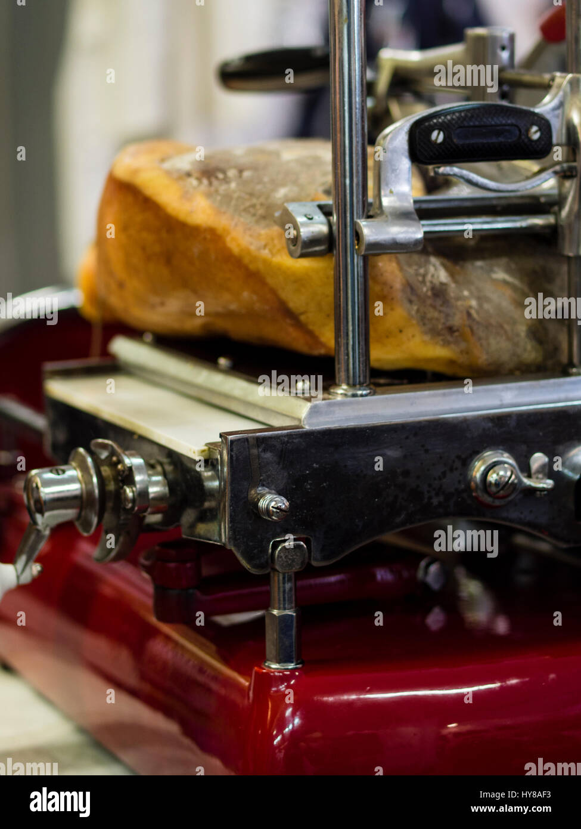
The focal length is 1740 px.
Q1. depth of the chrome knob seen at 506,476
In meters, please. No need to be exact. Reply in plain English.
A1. The camera's distance to the chrome knob seen at 506,476 comes out to 1.18 m.

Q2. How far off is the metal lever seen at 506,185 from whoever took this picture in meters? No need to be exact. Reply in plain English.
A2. The distance between the lens and the metal lever seen at 506,185 is 1.19 m.

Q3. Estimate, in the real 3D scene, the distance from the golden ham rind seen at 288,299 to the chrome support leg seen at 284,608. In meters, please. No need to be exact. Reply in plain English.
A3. The actual distance between the golden ham rind seen at 288,299 and the chrome support leg seen at 284,608 is close to 0.22 m.

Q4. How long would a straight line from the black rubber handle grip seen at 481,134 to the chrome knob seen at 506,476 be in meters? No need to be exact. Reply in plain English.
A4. As the crow flies, the black rubber handle grip seen at 481,134 to the chrome knob seen at 506,476 is 0.23 m.

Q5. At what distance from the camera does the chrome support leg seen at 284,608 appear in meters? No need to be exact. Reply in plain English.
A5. Relative to the camera, the chrome support leg seen at 284,608 sits at a depth of 1.15 m.

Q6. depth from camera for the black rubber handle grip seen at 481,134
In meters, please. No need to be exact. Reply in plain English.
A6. Looking through the camera, the black rubber handle grip seen at 481,134 is about 1.17 m away.

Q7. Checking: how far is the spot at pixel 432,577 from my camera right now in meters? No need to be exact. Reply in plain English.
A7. The camera sees the spot at pixel 432,577 at a depth of 1.31 m.

